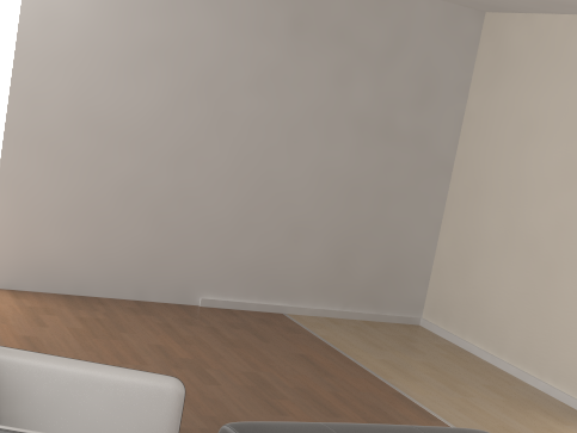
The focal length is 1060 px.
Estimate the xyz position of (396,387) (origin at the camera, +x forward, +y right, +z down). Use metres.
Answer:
(6.41, 0.66, 1.05)

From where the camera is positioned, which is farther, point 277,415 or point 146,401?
point 277,415

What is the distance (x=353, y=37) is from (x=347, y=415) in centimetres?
323

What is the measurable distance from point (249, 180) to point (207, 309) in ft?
3.20

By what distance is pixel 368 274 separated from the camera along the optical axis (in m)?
8.24

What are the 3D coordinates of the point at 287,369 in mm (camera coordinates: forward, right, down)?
(6390, -8, 927)

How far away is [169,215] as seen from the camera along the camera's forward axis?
7520 mm

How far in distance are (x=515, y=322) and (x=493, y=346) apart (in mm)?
297

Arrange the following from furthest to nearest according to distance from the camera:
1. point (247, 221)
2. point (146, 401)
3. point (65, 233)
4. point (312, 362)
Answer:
point (247, 221)
point (65, 233)
point (312, 362)
point (146, 401)

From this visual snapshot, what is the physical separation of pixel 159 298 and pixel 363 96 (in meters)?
2.12

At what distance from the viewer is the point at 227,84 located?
7519 mm

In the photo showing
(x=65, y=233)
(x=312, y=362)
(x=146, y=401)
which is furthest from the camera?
(x=65, y=233)

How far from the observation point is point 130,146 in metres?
7.33

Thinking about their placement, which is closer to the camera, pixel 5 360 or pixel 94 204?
pixel 5 360

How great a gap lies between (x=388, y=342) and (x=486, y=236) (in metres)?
1.09

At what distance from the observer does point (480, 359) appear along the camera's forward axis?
7614mm

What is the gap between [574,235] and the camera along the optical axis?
6.93 m

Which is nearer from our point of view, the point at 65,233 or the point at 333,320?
the point at 65,233

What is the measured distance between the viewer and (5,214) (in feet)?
23.2

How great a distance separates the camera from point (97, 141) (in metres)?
7.24

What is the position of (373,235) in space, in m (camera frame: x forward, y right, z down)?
(8.19, 0.66, 0.15)

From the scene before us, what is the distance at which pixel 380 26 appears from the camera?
790 cm

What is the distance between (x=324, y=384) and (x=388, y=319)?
2.26m
